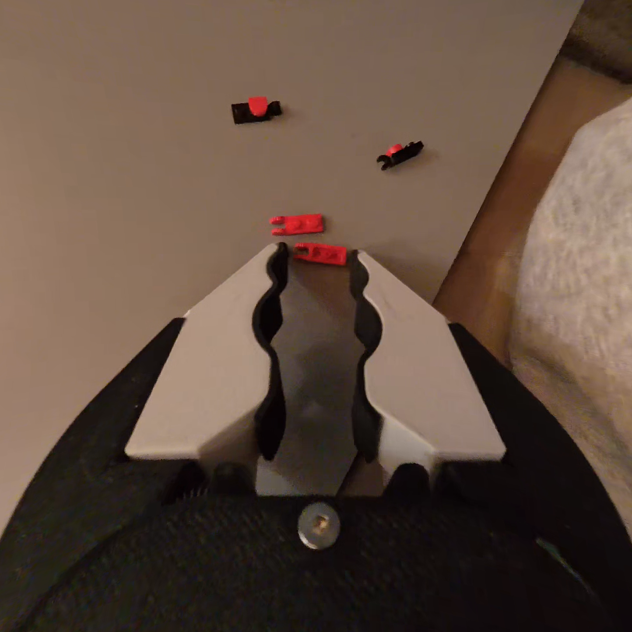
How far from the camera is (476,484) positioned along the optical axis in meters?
0.061

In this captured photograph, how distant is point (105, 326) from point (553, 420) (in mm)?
151

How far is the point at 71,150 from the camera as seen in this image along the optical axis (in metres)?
0.148

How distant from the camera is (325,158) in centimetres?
15.9

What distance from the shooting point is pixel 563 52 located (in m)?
0.182

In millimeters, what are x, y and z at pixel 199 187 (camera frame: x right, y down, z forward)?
(-51, -57, 152)

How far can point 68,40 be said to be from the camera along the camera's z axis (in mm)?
150

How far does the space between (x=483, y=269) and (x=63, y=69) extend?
212mm

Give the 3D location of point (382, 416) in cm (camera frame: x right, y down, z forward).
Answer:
(1.3, 1.9, 7.2)

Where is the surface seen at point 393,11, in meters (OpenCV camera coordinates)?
(0.040, -0.159, 0.168)

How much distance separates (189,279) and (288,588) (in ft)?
0.404

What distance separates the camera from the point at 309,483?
5.81 inches

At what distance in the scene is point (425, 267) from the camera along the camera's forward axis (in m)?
0.159

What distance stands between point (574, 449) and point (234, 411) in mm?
64

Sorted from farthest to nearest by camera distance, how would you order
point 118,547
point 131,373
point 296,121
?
point 296,121, point 131,373, point 118,547

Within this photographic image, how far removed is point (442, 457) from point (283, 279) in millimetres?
80

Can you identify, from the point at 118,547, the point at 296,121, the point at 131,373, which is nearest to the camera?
the point at 118,547

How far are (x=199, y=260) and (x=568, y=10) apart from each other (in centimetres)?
24.2

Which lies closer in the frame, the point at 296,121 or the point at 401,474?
the point at 401,474

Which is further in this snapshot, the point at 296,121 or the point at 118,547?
the point at 296,121

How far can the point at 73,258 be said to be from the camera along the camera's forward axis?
0.145m

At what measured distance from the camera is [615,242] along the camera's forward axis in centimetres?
13.4
